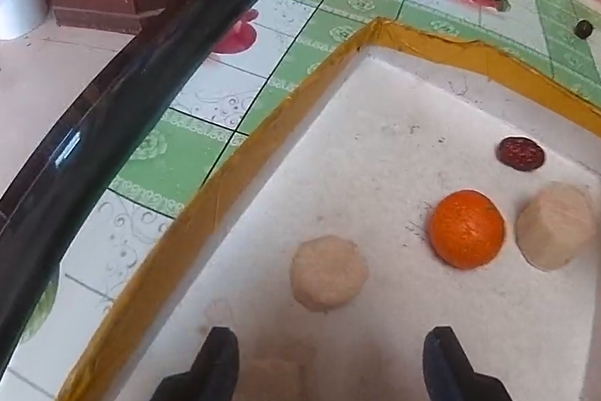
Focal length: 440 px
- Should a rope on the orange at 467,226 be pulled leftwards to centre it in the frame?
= yes
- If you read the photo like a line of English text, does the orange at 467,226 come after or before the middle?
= after
